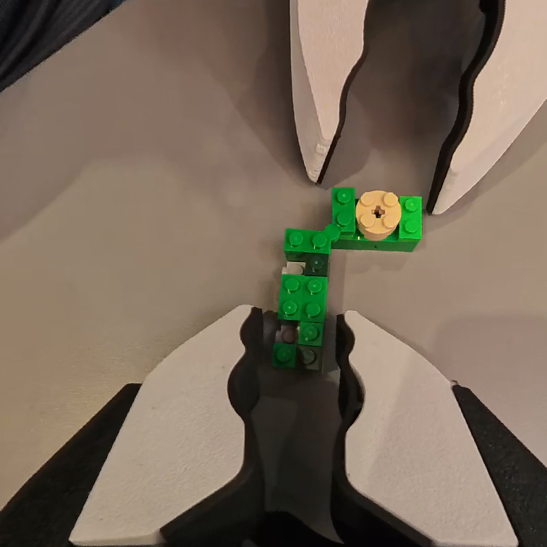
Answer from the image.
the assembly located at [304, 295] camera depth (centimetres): 13.8
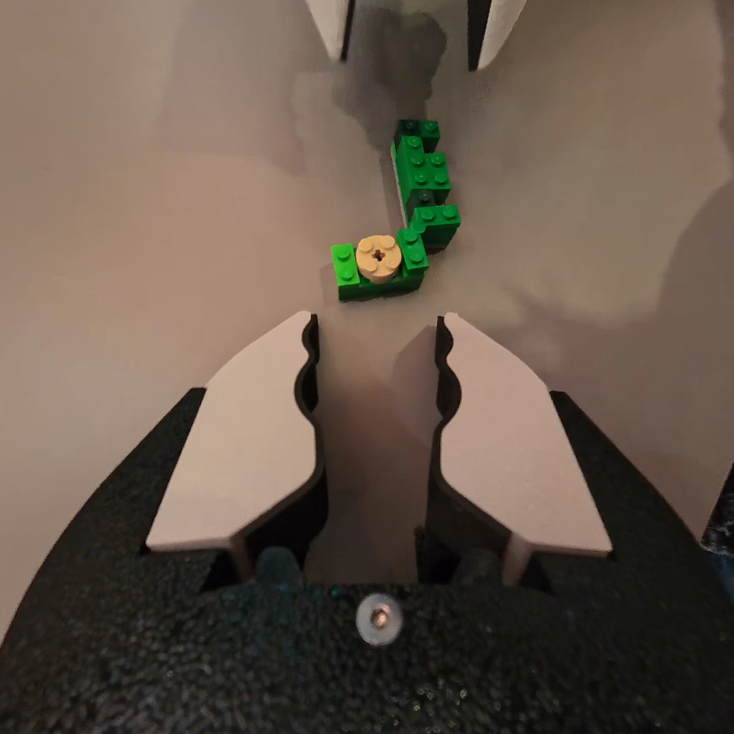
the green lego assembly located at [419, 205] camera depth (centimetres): 14.2
